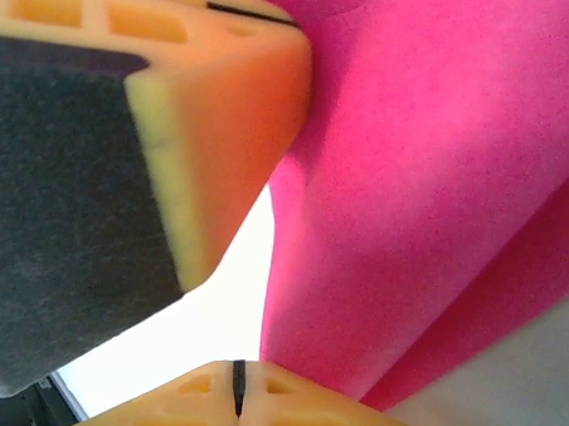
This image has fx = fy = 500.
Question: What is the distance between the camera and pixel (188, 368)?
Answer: Approximately 15.4 cm.

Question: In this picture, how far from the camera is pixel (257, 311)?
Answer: Estimated at 11.6 cm.

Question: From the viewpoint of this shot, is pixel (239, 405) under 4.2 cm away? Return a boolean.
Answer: false

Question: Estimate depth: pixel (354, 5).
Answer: Looks like 7.3 cm.

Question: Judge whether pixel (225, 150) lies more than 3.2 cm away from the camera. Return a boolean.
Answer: true

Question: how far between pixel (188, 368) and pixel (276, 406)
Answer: About 8.8 cm apart.

